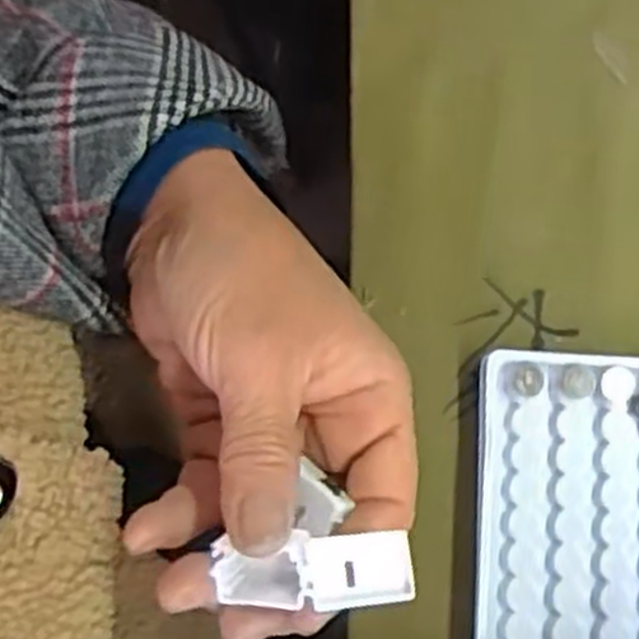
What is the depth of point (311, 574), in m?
0.250
